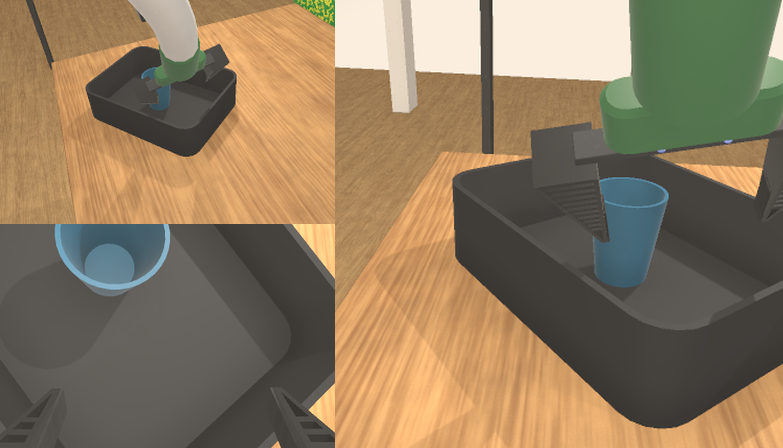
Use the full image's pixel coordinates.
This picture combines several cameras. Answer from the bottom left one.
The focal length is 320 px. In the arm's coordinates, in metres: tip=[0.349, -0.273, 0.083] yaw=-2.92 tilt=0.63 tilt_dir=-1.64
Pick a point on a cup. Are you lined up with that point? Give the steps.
Cup: at (112, 236)
Spot straight below the gripper: (140, 381)
Gap right in the image ≈ -0.024 m
Gap up in the image ≈ 0.113 m
Image right, in the arm's axes = (cos(yaw), sin(yaw)) = (cos(-2.92), sin(-2.92)) = (-0.976, -0.220)
Image up, in the arm's axes = (-sin(yaw), cos(yaw)) = (0.220, -0.976)
Move = gap right * image right + gap up * image up = -0.024 * (-0.976, -0.220) + 0.113 * (0.220, -0.976) = (0.048, -0.105) m
Target = tip + move = (0.349, -0.273) + (0.048, -0.105) = (0.397, -0.378) m
Distance to move = sqrt(0.048^2 + (-0.105)^2) = 0.115 m
Lined up (within 0.02 m)? 0.115 >= 0.02, so no
